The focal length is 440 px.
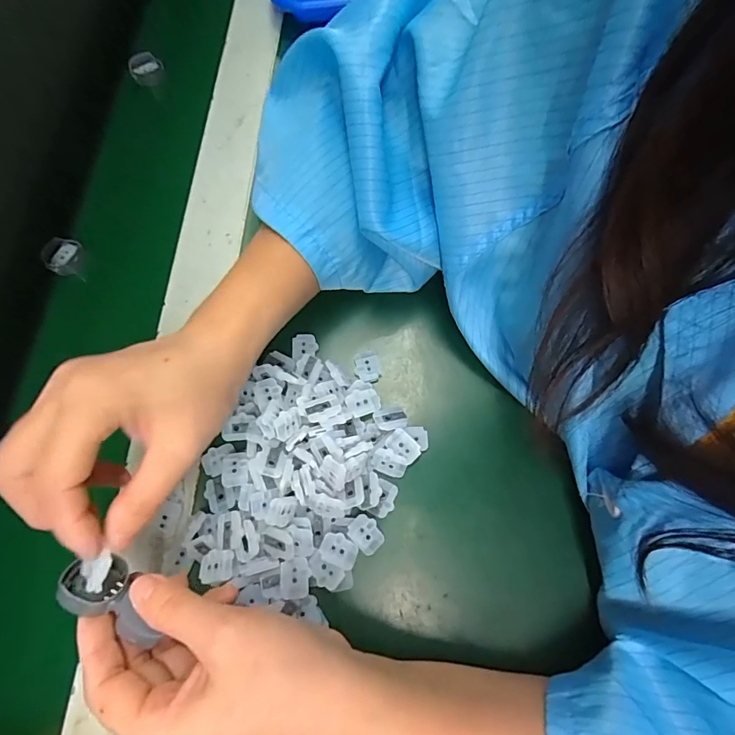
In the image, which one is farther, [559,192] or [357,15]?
[357,15]

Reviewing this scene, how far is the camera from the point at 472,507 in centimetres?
27.4

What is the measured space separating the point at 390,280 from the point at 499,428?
0.128 m

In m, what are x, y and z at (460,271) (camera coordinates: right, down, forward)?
(0.054, -0.056, 0.256)

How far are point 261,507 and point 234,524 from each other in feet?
0.076

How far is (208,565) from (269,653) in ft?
0.280

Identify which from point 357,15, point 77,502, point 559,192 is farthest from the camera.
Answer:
point 357,15

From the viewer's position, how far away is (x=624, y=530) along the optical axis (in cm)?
19.9

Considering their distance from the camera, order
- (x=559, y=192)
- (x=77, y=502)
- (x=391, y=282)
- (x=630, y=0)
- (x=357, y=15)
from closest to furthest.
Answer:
(x=630, y=0)
(x=77, y=502)
(x=559, y=192)
(x=357, y=15)
(x=391, y=282)

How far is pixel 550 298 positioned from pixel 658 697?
18.9 cm

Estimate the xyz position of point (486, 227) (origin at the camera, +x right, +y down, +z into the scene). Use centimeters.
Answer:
(6.6, -7.7, 24.1)

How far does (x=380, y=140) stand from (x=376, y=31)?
51 mm

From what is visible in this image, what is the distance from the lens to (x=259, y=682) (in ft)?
0.576

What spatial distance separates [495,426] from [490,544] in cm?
7.2

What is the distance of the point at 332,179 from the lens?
0.836ft

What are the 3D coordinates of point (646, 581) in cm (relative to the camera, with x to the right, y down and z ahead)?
(12.8, 9.8, 19.9)

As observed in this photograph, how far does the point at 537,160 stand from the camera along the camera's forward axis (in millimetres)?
217

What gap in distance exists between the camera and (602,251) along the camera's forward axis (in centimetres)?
17.8

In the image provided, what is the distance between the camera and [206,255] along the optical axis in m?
0.333

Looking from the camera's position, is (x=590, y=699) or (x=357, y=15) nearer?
(x=590, y=699)

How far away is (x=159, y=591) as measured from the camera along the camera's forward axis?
0.203 m

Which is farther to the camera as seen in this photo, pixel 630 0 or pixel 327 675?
pixel 327 675

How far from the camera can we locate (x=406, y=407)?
29.2cm
